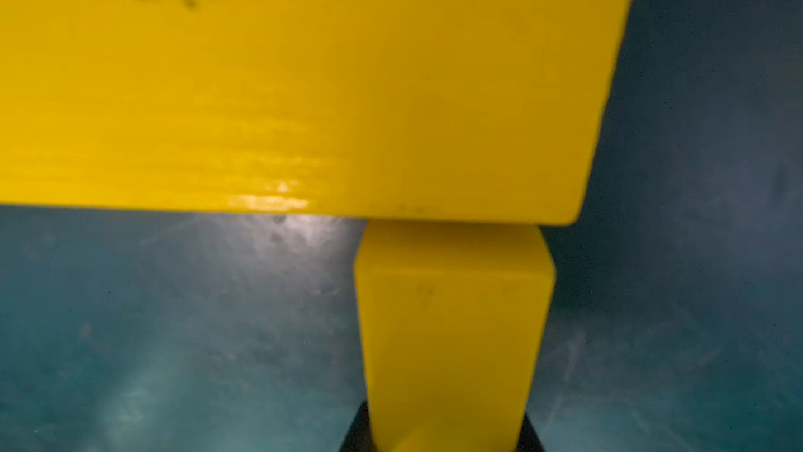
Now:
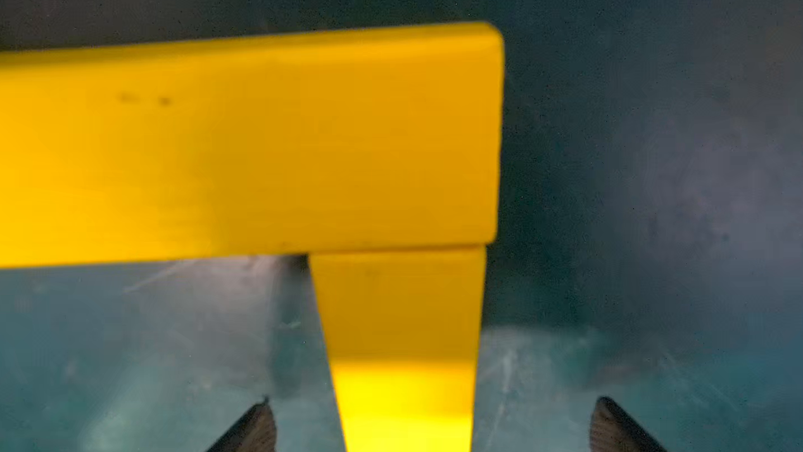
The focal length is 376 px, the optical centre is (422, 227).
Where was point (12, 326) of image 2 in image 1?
[22, 281]
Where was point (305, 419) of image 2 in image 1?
[337, 400]
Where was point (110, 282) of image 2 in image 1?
[125, 233]
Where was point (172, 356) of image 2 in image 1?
[194, 322]
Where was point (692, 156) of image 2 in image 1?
out of view
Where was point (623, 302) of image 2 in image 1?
[725, 279]
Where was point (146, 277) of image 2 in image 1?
[165, 229]
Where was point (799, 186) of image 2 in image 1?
out of view
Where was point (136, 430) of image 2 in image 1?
[155, 402]
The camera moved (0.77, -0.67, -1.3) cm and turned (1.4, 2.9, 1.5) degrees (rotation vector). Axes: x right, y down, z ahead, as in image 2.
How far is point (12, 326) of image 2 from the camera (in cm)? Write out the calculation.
Match in image 1: (22, 281)
Lens distortion: small
Without the rotation = (22, 281) rotated by (-1.4, -2.9, -1.5) degrees = (-21, 305)
Parallax in x = -21 - 12 = -33 px
Pixels from centre = -21 - 422 = -443 px
Depth = (focal length × move right - pixels from centre × move ahead) / parallax = (376 × 0.77 - (-443) × (-1.3)) / (-33) = (289.52 - 575.9) / (-33) = -286.38 / (-33) = 8.7 cm
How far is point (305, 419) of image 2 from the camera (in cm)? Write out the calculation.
Match in image 1: (337, 400)
Lens distortion: small, but non-square pixels can throw off triangulation
Estimated depth ≈ 10.4 cm
